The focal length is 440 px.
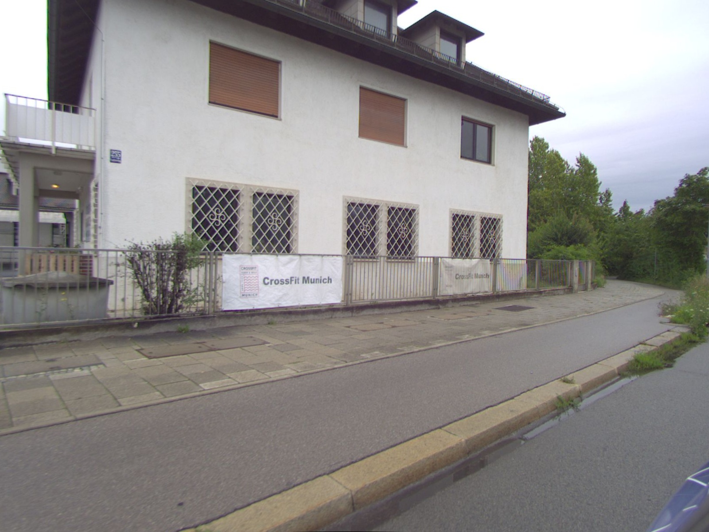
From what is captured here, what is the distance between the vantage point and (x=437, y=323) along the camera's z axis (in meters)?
8.26

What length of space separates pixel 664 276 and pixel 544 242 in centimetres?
2336

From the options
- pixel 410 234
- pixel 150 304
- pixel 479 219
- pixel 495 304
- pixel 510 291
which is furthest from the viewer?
pixel 510 291

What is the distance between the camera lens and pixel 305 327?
7407 mm

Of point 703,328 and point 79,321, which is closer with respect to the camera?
point 79,321

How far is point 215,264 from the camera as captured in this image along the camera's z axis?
6976 mm

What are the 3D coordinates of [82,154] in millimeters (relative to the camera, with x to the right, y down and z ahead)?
(-6102, -2397, 9754)

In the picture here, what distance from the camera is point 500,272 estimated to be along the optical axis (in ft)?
51.3

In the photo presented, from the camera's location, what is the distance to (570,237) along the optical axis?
2107 centimetres

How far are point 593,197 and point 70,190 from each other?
5079 centimetres

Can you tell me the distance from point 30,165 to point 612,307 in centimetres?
1456

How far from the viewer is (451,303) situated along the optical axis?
11.1 m

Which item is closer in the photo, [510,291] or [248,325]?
[248,325]

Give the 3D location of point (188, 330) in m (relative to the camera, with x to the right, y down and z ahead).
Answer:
(-2.53, 0.94, 6.65)

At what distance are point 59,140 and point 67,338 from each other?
19.7ft

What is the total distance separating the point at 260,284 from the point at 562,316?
6653 millimetres

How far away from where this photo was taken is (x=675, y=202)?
26.7 meters

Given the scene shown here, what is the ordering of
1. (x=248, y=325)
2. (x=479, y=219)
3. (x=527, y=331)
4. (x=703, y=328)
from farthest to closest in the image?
(x=479, y=219)
(x=703, y=328)
(x=527, y=331)
(x=248, y=325)

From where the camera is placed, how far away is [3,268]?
535 centimetres

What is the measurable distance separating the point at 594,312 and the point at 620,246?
59599mm

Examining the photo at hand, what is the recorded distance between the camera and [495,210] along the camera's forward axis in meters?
15.5

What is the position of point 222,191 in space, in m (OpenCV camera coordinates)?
(-2.96, -1.61, 9.80)

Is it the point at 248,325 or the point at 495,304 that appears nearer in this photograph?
the point at 248,325
